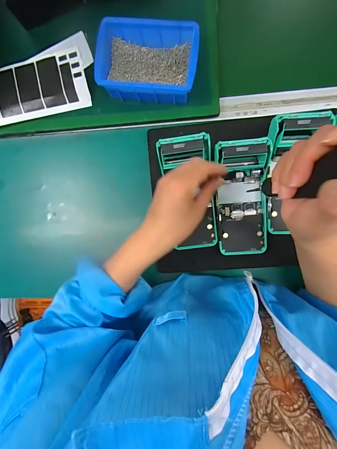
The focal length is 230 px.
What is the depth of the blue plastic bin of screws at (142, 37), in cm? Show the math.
Edge pixels: (94, 60), (198, 60)
Actual size ~ 16.2 cm
Apparent size = 198 - 94 = 104 px
Distance from the camera = focal length * actual size / apparent size = 230 * 16.2 / 104 = 35.8 cm
